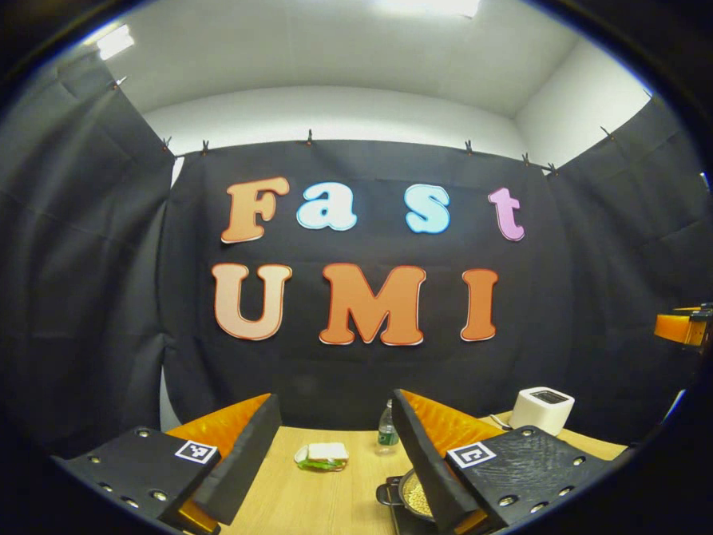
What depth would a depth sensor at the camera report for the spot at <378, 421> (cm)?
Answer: 79.7 centimeters
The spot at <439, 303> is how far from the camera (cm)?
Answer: 85.1 centimeters
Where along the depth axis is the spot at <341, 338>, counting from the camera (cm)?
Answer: 85.1 centimeters
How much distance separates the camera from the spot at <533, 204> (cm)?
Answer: 92.9 centimeters
